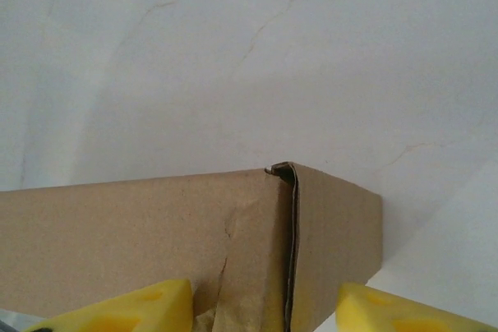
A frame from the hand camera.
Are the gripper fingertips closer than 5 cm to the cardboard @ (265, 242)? Yep.
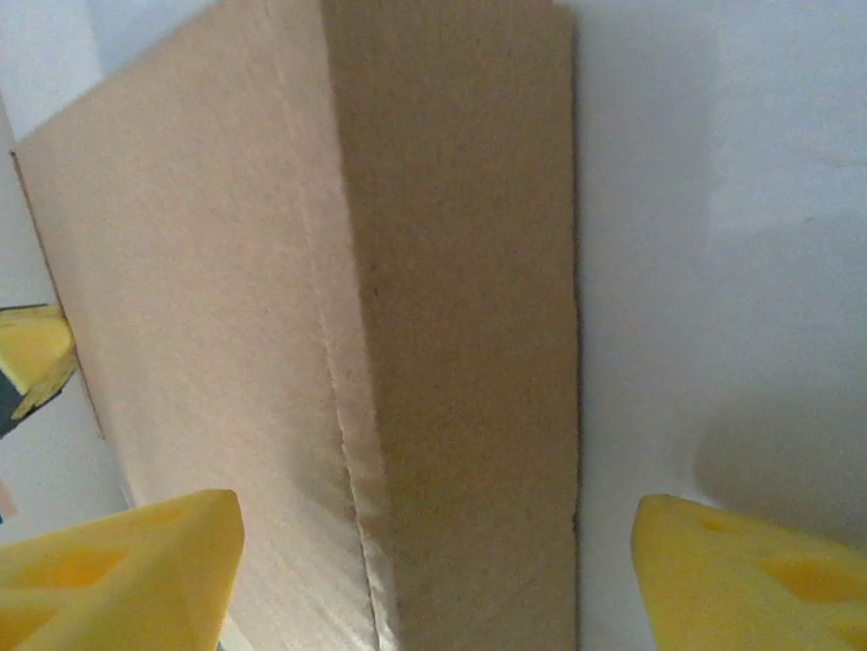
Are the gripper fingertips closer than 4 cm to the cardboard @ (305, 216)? Nope.
